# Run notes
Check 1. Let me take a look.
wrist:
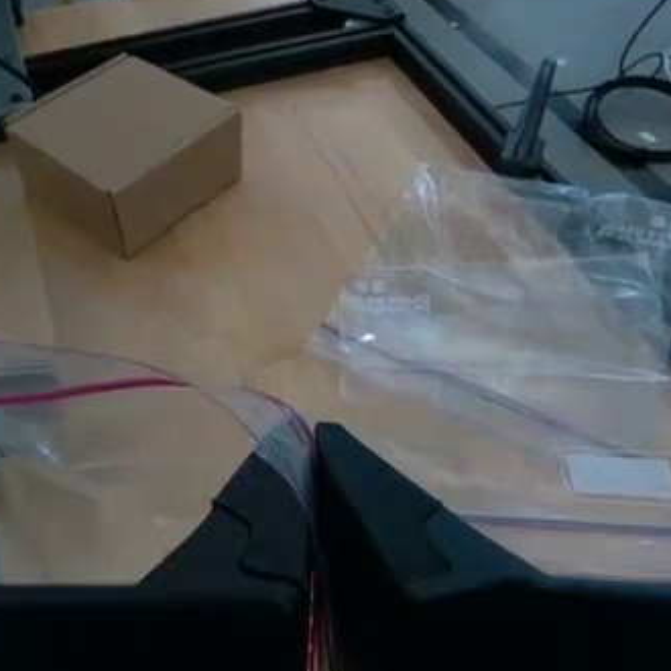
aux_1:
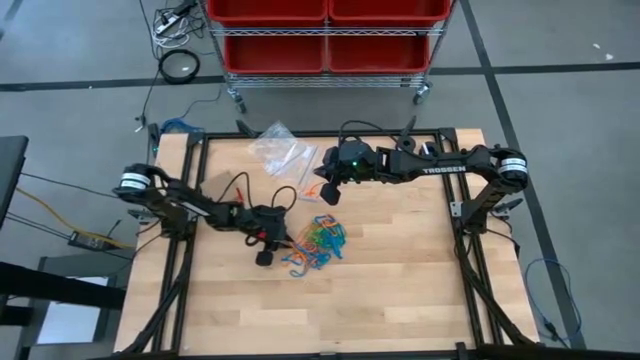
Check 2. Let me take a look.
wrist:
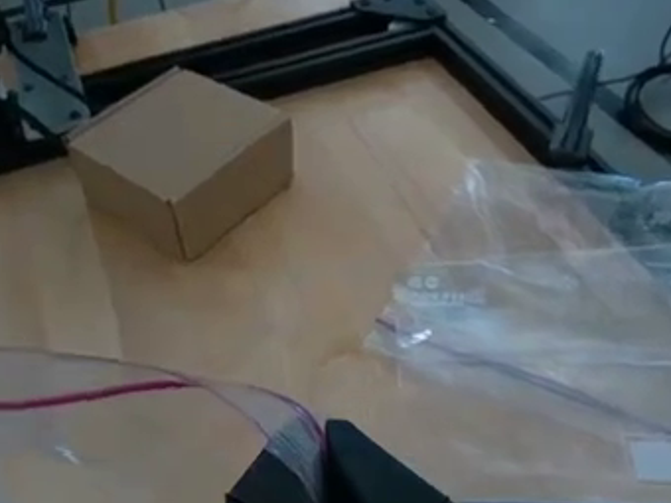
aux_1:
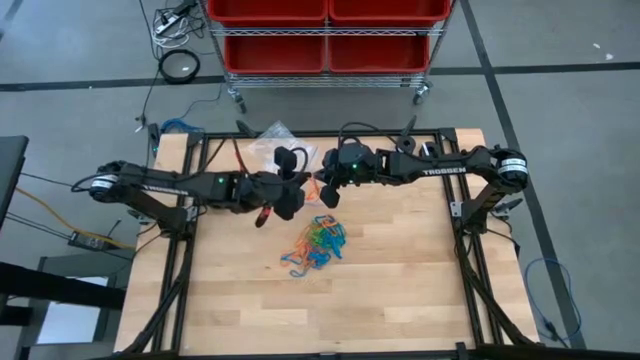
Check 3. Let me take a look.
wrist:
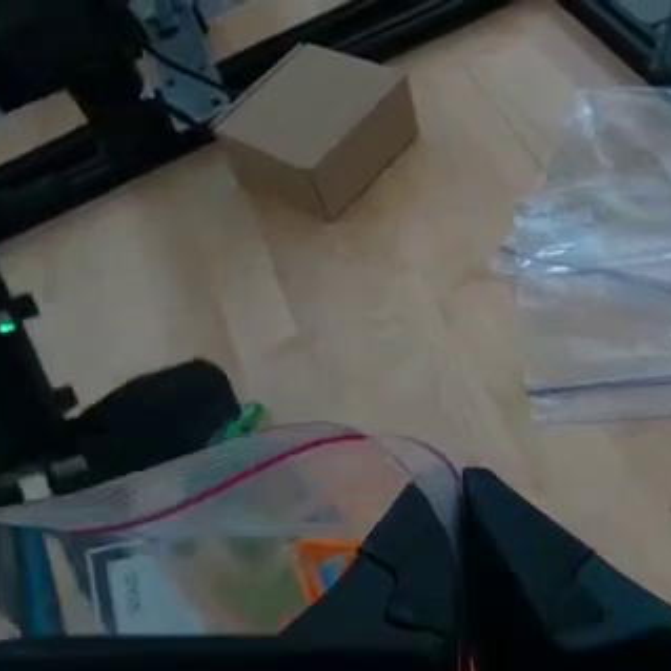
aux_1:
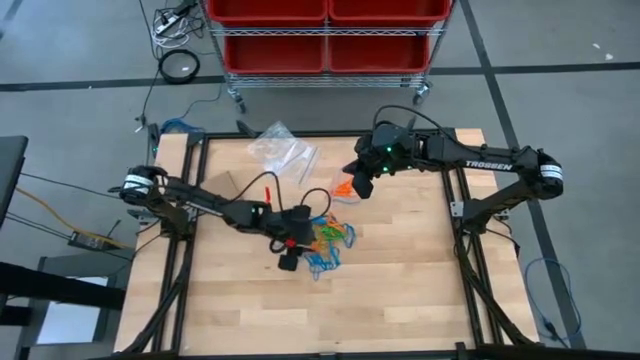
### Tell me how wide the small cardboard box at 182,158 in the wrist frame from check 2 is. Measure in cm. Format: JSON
{"estimate_cm": 12.1}

